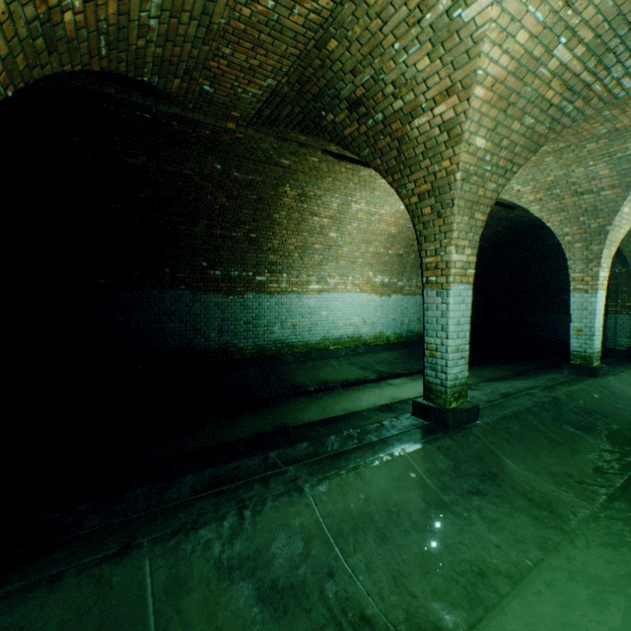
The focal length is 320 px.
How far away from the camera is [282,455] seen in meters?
3.38

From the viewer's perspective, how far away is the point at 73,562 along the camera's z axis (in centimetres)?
201

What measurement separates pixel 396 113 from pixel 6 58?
11.4 ft

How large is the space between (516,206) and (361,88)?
24.7 ft

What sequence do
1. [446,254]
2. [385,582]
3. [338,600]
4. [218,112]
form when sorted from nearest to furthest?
[338,600] < [385,582] < [446,254] < [218,112]

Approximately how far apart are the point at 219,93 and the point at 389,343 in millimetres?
8220

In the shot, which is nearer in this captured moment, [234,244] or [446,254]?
[446,254]

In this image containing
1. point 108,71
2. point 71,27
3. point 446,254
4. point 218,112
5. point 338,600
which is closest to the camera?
point 338,600

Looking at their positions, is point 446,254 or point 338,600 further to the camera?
point 446,254

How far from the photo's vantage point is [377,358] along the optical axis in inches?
381

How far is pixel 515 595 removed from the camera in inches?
89.4

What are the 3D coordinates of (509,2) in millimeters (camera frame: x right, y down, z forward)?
(1569, -2535, 2555)

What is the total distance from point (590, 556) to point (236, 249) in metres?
7.32

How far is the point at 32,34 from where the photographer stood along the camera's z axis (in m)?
2.15

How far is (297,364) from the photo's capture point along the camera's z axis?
8.37 m

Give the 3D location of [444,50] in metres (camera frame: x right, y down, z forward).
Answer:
(1.21, -2.49, 2.96)

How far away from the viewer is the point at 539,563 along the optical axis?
2.46 metres

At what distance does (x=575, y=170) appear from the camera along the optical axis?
6.01m

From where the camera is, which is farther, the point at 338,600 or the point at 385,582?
the point at 385,582

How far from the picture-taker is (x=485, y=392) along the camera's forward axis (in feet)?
18.6

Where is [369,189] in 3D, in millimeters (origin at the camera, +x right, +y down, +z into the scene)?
(1298, -3037, 7621)

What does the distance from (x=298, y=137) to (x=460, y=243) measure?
314cm

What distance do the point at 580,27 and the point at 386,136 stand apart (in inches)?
75.8
